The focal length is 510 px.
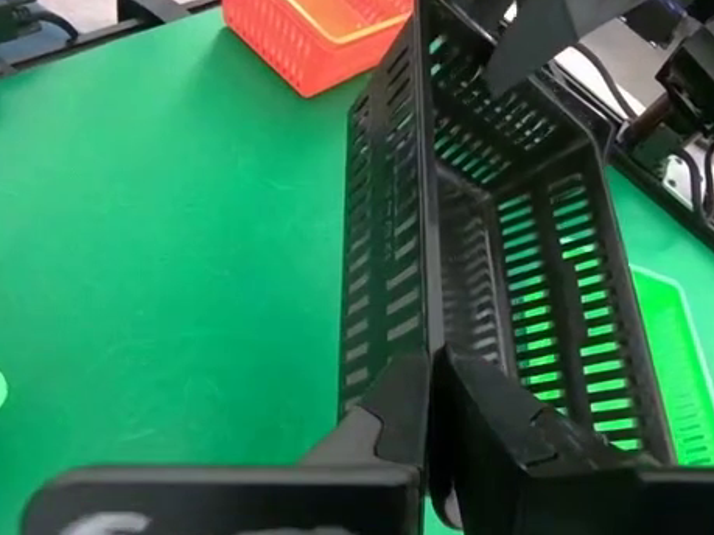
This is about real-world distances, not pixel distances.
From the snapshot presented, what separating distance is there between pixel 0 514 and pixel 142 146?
19.6 centimetres

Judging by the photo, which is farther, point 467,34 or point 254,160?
point 254,160

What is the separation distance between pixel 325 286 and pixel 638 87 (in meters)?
2.890

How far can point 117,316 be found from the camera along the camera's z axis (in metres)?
0.244

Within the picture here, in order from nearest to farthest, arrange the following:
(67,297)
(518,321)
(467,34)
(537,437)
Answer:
(537,437), (467,34), (518,321), (67,297)

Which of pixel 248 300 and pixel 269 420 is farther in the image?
pixel 248 300

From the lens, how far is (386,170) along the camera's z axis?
14.9 cm

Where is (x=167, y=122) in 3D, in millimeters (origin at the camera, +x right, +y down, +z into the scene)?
(-116, -89, 317)

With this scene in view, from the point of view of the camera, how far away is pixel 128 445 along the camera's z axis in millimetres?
217

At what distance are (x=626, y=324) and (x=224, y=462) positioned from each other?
17.6 cm

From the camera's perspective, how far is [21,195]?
25.8cm

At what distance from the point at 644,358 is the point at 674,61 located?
0.409 metres

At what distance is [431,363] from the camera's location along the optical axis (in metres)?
0.097

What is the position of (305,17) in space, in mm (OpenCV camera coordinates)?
(-32, -159, 326)

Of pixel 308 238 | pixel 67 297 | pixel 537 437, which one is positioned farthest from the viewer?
pixel 308 238

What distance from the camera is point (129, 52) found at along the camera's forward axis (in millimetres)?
336

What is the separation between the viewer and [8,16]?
28.4cm

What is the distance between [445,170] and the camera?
0.214 meters

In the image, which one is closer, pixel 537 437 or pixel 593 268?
pixel 537 437

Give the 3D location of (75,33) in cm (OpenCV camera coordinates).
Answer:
(-17.7, -14.7, 32.7)

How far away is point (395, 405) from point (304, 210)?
0.842 ft

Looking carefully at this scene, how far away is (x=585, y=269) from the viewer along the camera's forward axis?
0.611ft

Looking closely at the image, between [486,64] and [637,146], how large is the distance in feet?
1.271
